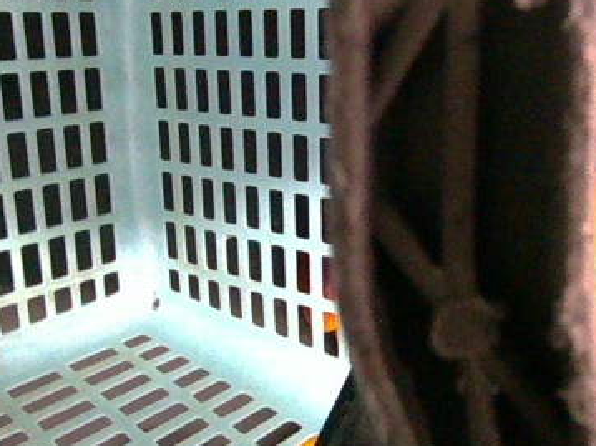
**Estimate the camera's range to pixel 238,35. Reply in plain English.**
In this image, the depth of pixel 238,35 is roughly 28.0 centimeters.

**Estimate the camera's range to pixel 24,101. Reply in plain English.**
In this image, the depth of pixel 24,101 is roughly 30.1 centimeters.

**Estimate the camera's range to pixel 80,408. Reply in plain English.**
In this image, the depth of pixel 80,408 is roughly 29.9 centimeters.

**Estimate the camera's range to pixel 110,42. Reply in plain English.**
In this image, the depth of pixel 110,42 is roughly 32.2 centimeters.

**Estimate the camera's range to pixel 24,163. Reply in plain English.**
In this image, the depth of pixel 24,163 is roughly 30.8 centimeters.

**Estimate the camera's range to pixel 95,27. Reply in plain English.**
In this image, the depth of pixel 95,27 is roughly 31.7 centimeters.

